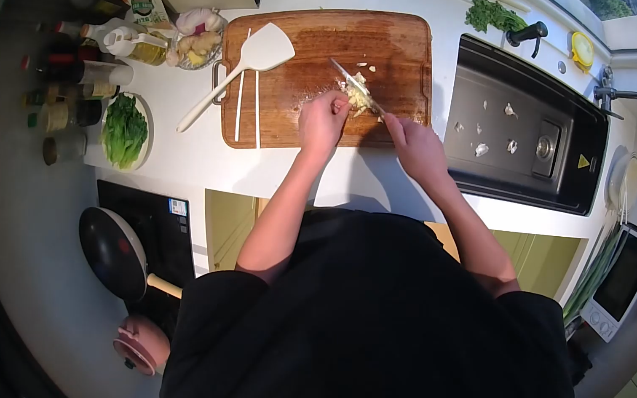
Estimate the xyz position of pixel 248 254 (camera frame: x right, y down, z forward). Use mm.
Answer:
(-113, 89, 402)

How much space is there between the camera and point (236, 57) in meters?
0.472

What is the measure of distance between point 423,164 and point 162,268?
2.729ft

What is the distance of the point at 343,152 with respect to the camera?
1.797 ft

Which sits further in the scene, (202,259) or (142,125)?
(202,259)

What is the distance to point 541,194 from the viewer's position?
0.748m

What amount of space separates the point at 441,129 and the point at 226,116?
18.55 inches

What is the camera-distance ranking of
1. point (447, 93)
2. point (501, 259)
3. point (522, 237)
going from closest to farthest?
point (501, 259) < point (447, 93) < point (522, 237)

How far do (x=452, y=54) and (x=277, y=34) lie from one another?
380 mm

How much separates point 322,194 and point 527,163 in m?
0.776

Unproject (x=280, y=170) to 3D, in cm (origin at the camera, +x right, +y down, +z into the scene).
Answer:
(-8.1, -6.0, 55.2)

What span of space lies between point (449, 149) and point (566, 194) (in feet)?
2.100

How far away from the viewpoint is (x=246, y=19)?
1.450 ft

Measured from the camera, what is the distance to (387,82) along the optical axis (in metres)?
0.472

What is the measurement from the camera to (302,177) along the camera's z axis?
0.428m

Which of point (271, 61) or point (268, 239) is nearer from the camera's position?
point (268, 239)

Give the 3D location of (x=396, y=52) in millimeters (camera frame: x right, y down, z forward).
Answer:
(152, -296, 449)

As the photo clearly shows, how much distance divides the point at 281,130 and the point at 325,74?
0.145 m

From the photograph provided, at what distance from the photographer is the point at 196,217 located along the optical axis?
705 millimetres

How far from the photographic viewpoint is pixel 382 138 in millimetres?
513

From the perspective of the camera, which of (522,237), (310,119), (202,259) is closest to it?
(310,119)

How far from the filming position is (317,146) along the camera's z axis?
0.426m

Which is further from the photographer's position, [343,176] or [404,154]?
[343,176]
